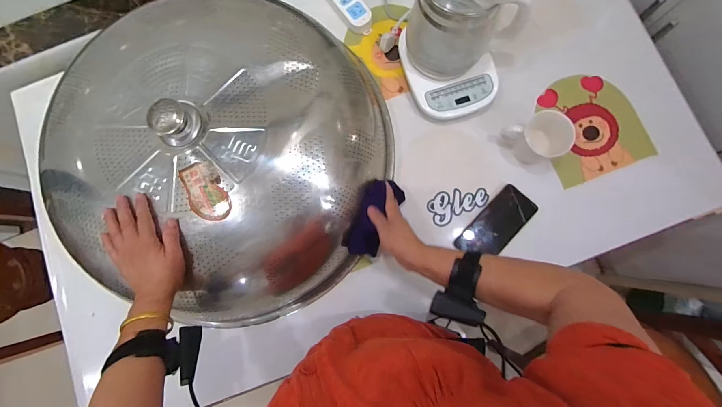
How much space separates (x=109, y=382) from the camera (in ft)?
1.112

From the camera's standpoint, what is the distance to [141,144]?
1.625ft

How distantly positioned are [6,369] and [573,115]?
233.7 cm

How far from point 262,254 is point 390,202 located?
223 mm

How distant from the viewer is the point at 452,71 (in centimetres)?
60.3

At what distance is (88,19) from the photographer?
0.647 m

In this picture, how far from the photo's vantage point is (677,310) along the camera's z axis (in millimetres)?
954

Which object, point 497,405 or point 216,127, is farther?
point 216,127

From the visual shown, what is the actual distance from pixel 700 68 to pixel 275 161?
3.159 ft

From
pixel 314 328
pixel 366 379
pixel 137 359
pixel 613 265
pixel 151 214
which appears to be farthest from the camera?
pixel 613 265

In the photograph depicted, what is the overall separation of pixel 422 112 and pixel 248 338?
0.567 meters

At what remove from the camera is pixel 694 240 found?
35.77 inches

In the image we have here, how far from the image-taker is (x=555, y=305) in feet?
1.175

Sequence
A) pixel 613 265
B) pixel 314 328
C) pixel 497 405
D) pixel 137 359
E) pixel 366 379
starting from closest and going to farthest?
1. pixel 497 405
2. pixel 366 379
3. pixel 137 359
4. pixel 314 328
5. pixel 613 265

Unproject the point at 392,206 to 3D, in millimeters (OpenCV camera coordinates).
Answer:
(53, 4, 524)

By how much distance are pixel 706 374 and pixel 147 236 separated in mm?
1346

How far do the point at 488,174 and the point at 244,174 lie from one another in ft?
1.500

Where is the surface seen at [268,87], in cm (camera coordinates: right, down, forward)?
(-14.9, -18.8, 50.2)

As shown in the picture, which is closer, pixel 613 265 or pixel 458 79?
pixel 458 79

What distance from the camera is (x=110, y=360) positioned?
373 mm

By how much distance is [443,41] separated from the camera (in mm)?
580

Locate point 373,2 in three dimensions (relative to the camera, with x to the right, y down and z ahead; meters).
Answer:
(0.027, -0.446, 0.690)
